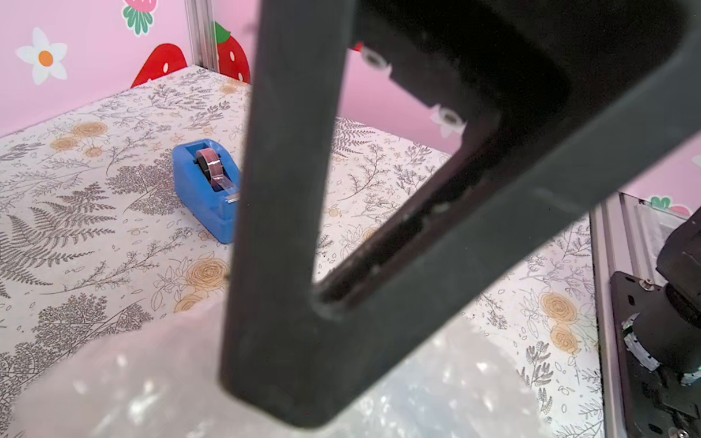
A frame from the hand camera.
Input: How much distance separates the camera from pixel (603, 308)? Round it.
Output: Approximately 0.38 m.
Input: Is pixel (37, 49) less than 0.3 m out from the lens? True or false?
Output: False.
